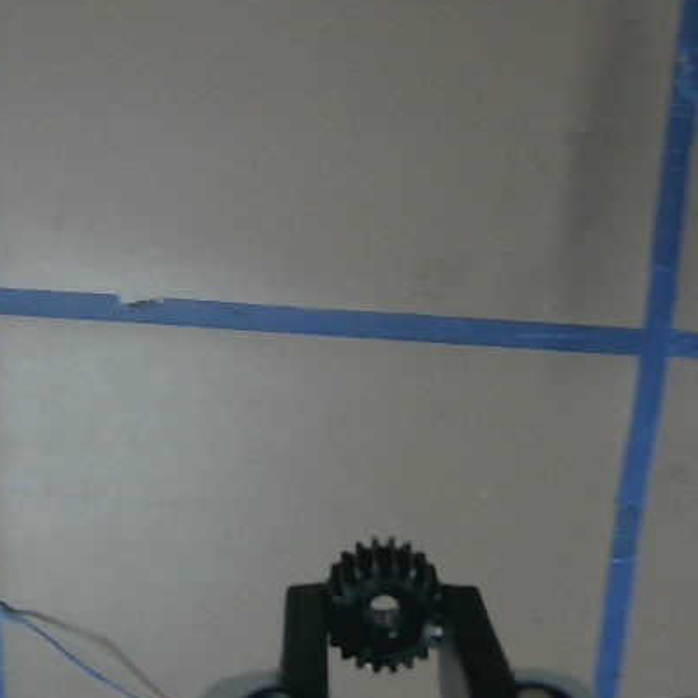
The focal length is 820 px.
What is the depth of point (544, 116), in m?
0.272
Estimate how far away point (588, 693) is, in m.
0.321
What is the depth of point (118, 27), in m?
0.272
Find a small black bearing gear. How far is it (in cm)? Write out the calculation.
Position in the image: (382, 588)
Opposite edges: (385, 544), (385, 665)
Size in the image = 665 - 544 = 121 px
Real size ≈ 2.2 cm
Distance from the camera = focal length * real size / size in the image = 820 * 2.2 / 121 = 14.9 cm
